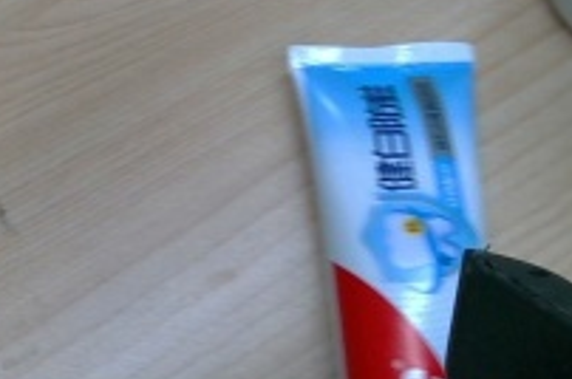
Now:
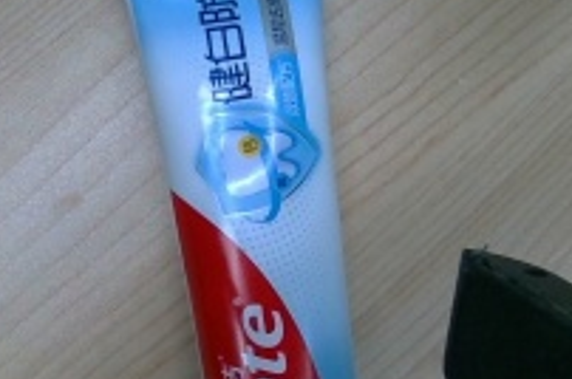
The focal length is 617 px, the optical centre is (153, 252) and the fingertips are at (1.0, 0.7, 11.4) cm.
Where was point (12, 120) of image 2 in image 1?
[183, 199]
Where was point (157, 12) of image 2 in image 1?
[330, 117]
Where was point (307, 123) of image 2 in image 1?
[466, 215]
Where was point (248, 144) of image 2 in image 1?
[412, 225]
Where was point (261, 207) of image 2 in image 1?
[424, 280]
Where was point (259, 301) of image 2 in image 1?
[420, 365]
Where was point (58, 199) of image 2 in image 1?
[213, 272]
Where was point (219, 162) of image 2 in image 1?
[383, 237]
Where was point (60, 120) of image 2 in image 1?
[226, 204]
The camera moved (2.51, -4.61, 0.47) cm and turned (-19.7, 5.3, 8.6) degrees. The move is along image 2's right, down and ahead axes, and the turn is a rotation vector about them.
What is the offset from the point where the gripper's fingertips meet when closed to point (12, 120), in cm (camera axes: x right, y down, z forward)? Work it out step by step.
Match in image 1: (183, 199)
Lens distortion: small
Without the rotation = (183, 199) rotated by (19.7, -5.3, -8.6) degrees = (99, -30)
Shift in y = -30 - 120 = -150 px
Pixels from centre = -30 - 252 = -282 px
Depth = (focal length * move down - pixels from centre * move ahead) / shift = (617 * (-4.61) - (-282) * 0.47) / (-150) = (-2844.37 - (-132.54)) / (-150) = -2711.83 / (-150) = 18.1 cm
Right of the camera = (x - centre x) * depth / focal length = (12 - 153) * 18.1 / 617 = -4.1 cm
Down from the camera = (y - centre y) * depth / focal length = (120 - 252) * 18.1 / 617 = -3.9 cm
From the fingertips = (right, down, depth) - fingertips = (-4.1, -3.9, 18.1) - (1.0, 0.7, 11.4) = (-5.1, -4.6, 6.7) cm
Would the fingertips close on that exact spot? no
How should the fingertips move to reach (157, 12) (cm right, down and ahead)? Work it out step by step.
Match in image 1: (330, 117)
Lens distortion: small
Without the rotation = (330, 117) rotated by (19.7, -5.3, -8.6) degrees = (250, -153)
Shift in y = -153 - 12 = -165 px
Pixels from centre = -153 - 252 = -405 px
Depth = (focal length * move down - pixels from centre * move ahead) / shift = (617 * (-4.61) - (-405) * 0.47) / (-165) = (-2844.37 - (-190.35)) / (-165) = -2654.02 / (-165) = 16.1 cm
Right of the camera = (x - centre x) * depth / focal length = (157 - 153) * 16.1 / 617 = 0.1 cm
Down from the camera = (y - centre y) * depth / focal length = (12 - 252) * 16.1 / 617 = -6.3 cm
From the fingertips = (right, down, depth) - fingertips = (0.1, -6.3, 16.1) - (1.0, 0.7, 11.4) = (-0.9, -7.0, 4.7) cm
Would the fingertips close on that exact spot? no
